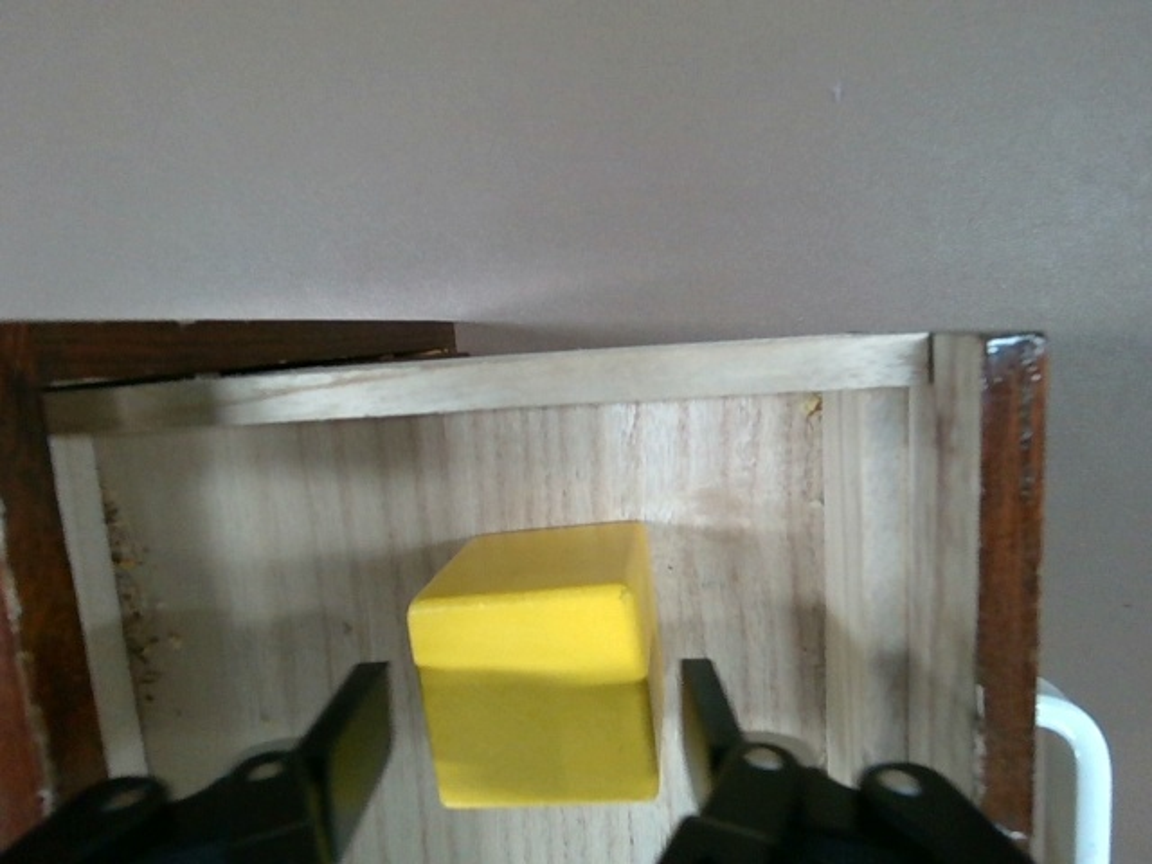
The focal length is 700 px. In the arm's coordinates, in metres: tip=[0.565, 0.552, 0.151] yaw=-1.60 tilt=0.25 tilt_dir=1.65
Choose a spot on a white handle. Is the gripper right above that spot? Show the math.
White handle: at (1079, 765)
Going straight down, the gripper lands at: (534, 688)
Gap right in the image ≈ 0.119 m
Gap up in the image ≈ -0.011 m
Image right, in the arm's axes = (cos(yaw), sin(yaw)) = (cos(-1.60), sin(-1.60)) = (-0.029, -1.000)
Image up, in the arm's axes = (-sin(yaw), cos(yaw)) = (1.000, -0.029)
Move = gap right · image right + gap up · image up = 0.119 · (-0.029, -1.000) + (-0.011) · (1.000, -0.029) = (-0.014, -0.119) m
New position = tip + move = (0.565, 0.552) + (-0.014, -0.119) = (0.551, 0.433) m
Length of the move = √((-0.014)² + (-0.119)²) = 0.120 m
Lined up (within 0.02 m)? 0.120 ≥ 0.02, so no
